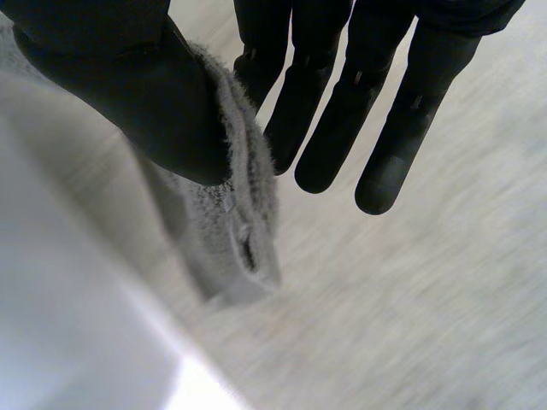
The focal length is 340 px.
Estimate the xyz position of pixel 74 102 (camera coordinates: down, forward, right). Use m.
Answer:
(-0.174, 0.583, -0.342)

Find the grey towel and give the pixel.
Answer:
(232, 231)

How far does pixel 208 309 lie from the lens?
556 millimetres

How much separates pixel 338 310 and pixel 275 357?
129 millimetres

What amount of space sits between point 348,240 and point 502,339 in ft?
0.909

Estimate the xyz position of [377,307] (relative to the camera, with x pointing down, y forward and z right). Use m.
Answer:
(0.165, 0.524, 0.167)

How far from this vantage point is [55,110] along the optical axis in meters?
0.592

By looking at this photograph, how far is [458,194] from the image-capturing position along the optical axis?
503 millimetres

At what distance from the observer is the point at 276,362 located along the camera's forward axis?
54.4 cm

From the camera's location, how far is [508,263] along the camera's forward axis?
0.501m

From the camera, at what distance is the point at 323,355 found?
53.5 centimetres

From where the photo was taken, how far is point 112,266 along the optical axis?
560 mm

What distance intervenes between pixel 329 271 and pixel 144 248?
0.308 metres

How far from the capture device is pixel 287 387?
543 millimetres

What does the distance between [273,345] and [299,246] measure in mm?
168
